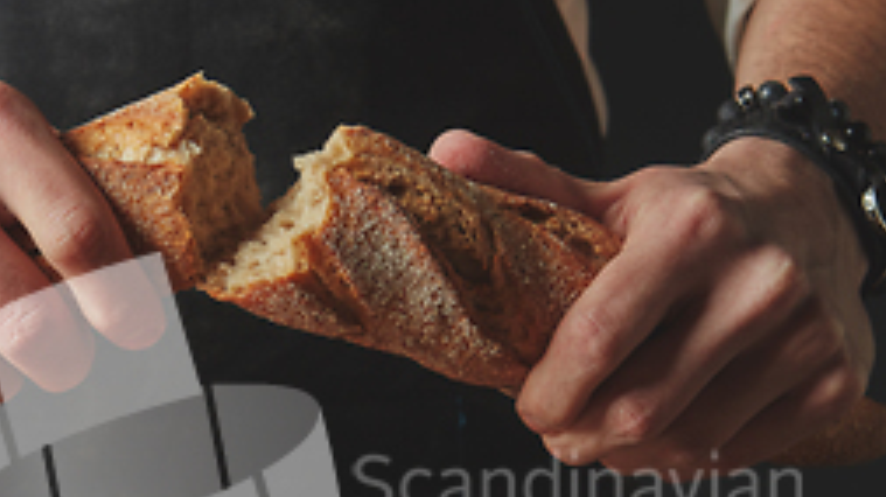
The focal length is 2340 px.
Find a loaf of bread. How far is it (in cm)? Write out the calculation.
Pixel: (414, 260)
Edges: (253, 236), (586, 285)
Size in pixels = √((586 - 253)² + (285 - 236)²) = 337 px
Real size ≈ 10.6 cm
Distance = focal length × real size / size in pixels = 2340 × 10.6 / 337 = 73.6 cm
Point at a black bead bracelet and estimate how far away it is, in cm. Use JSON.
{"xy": [835, 159], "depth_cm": 81.9}
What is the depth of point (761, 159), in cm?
80.3
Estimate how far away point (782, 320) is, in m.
0.764
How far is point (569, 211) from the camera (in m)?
0.777
